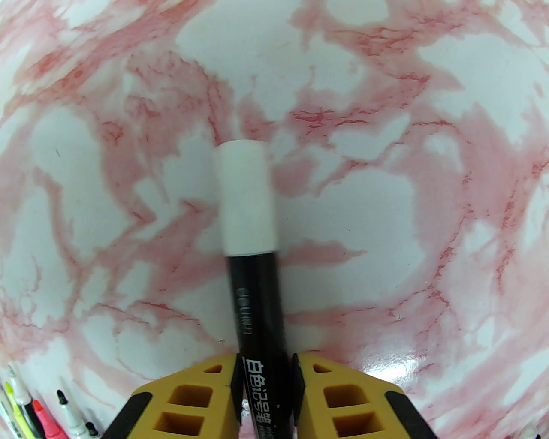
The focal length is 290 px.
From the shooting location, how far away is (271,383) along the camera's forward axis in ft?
0.25

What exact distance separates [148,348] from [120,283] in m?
0.03

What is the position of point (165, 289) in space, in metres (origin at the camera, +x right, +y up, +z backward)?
(-0.035, -0.024, -0.095)

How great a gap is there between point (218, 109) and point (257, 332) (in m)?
0.07

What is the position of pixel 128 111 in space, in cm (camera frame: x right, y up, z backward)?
(-5.3, 4.2, -9.5)

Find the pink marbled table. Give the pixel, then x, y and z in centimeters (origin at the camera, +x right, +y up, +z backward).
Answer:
(428,214), at (5.5, 0.2, -8.7)

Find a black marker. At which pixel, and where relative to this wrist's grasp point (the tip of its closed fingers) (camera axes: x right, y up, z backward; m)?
(257,308), offset (0.003, 0.021, 0.014)

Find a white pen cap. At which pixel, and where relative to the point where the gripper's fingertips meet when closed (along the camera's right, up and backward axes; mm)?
[245, 199], offset (0, 51, 15)

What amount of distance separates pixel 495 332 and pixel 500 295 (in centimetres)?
1.7

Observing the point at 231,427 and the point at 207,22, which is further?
the point at 207,22

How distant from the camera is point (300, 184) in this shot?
0.296ft

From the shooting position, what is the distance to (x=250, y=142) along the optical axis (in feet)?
0.30

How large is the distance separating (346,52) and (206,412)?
0.12 m

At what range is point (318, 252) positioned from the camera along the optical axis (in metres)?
0.09

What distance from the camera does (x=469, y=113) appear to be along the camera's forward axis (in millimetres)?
84

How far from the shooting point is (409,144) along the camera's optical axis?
0.09 metres

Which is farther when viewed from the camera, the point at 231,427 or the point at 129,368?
the point at 129,368

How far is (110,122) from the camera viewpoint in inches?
3.78

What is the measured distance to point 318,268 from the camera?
0.09m
